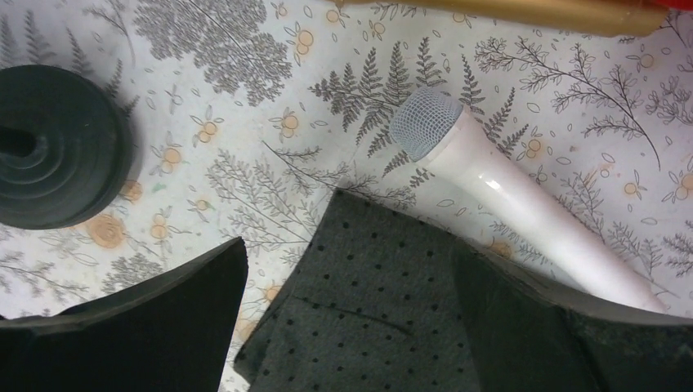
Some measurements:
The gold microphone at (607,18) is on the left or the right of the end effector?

Right

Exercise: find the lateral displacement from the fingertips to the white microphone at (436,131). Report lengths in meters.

Right: 0.052 meters

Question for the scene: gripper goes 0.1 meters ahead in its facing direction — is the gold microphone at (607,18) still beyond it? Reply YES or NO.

YES

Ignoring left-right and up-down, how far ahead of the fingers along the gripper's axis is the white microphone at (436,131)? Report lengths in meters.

0.085 meters

